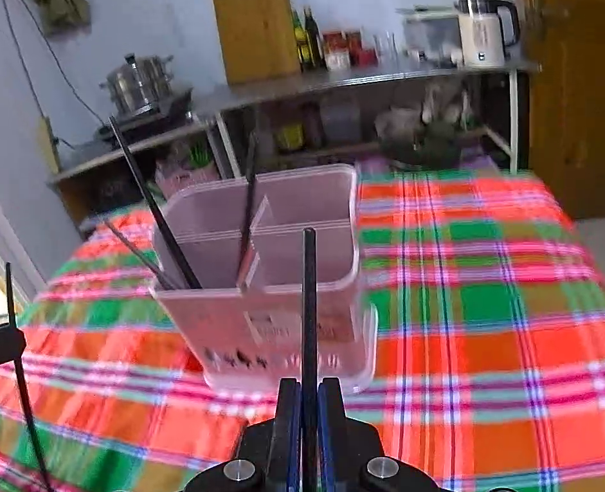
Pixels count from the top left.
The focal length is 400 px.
Which of the spot at (460,484) and the spot at (224,139) is at the greater distance from the camera?
[a] the spot at (460,484)
[b] the spot at (224,139)
Answer: [b]
Which of the spot at (29,120) and the spot at (204,63) is at the greater distance from the camera?
[a] the spot at (29,120)
[b] the spot at (204,63)
Answer: [b]
Which of the spot at (234,48) and the spot at (535,354) is at the greater distance from the camera?
[a] the spot at (535,354)
[b] the spot at (234,48)
Answer: [b]
Please tell me the depth of the spot at (517,143) as seen from the camera.
[a] 4.9 m
[b] 2.5 m
[c] 1.3 m
Answer: [c]
I want to know how far the spot at (535,354) is from the spot at (517,143).
[a] 0.7 m
[b] 1.2 m
Answer: [b]
How far is the spot at (224,139) away from the spot at (204,63)?
[a] 0.5 m
[b] 1.0 m
Answer: [a]
